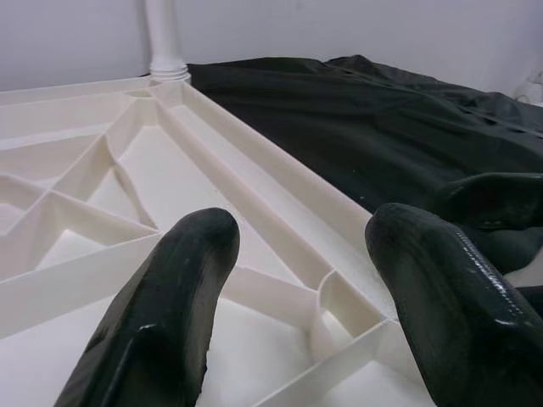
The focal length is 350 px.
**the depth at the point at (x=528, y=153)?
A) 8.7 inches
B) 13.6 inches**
B

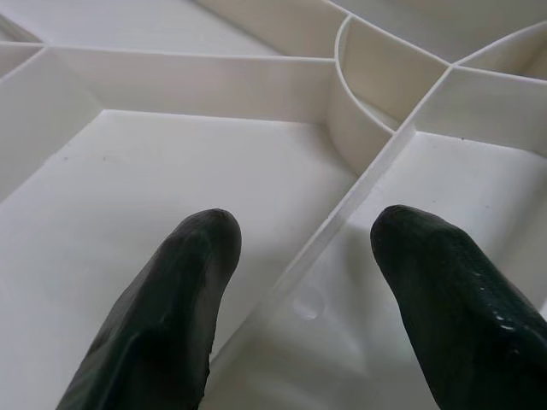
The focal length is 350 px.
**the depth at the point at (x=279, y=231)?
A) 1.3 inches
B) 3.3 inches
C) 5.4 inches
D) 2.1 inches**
C

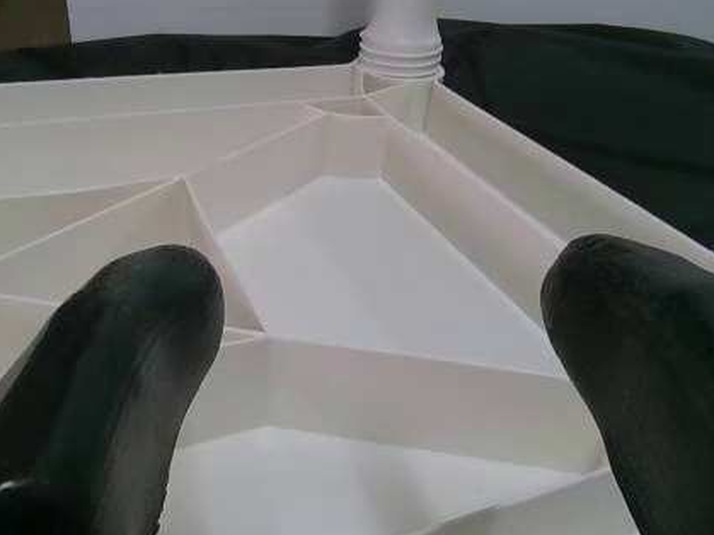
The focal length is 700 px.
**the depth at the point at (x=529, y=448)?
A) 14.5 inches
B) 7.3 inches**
B

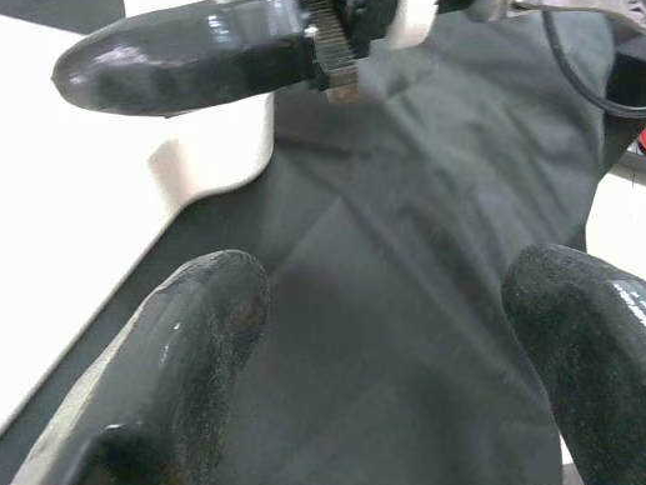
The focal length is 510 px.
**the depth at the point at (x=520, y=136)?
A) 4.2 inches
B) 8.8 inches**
B

